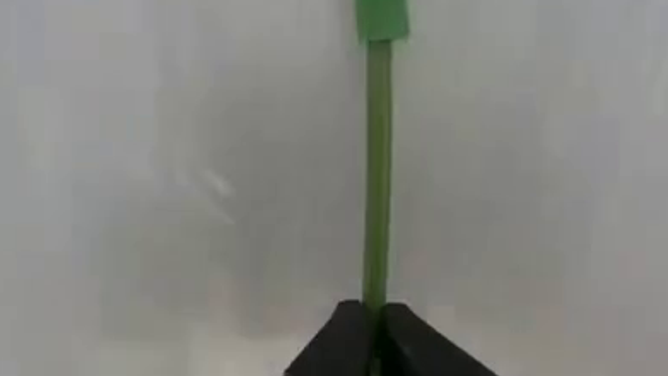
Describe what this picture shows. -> A black gripper at the bottom meets a thin green strip that leads up to a wider green piece, over a pale grey, slightly shiny surface.
From the camera's point of view, is the spot at pixel [617, 170] more than 20 centimetres away? -> no
Next, the distance between the green stem at pixel [378, 180] and the spot at pixel [566, 349]. Round it. Reply in plain English. -> I get 6 centimetres.
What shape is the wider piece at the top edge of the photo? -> It looks roughly rectangular.
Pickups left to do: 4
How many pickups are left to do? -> 4 pickups
Let me know whether the green stem at pixel [378, 180] is farther from the camera than 6 centimetres. -> yes
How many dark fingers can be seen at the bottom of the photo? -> There are two dark fingers.
